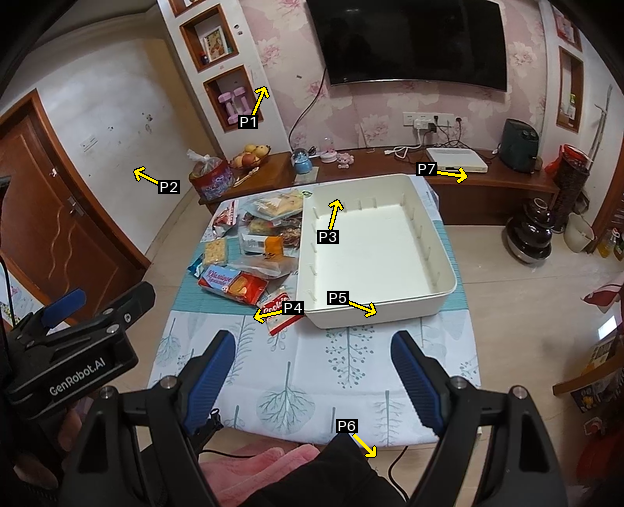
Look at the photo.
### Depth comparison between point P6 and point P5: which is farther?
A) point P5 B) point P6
B) point P6

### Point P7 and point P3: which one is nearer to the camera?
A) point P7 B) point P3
B) point P3

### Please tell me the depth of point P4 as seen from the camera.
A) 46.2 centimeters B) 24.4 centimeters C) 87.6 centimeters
A) 46.2 centimeters

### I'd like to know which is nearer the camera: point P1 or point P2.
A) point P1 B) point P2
A) point P1

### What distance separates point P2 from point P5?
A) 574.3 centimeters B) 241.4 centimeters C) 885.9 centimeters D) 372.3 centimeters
B) 241.4 centimeters

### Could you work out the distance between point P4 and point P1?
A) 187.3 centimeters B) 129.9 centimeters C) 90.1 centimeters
B) 129.9 centimeters

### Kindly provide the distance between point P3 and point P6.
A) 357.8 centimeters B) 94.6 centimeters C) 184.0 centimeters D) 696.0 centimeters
B) 94.6 centimeters

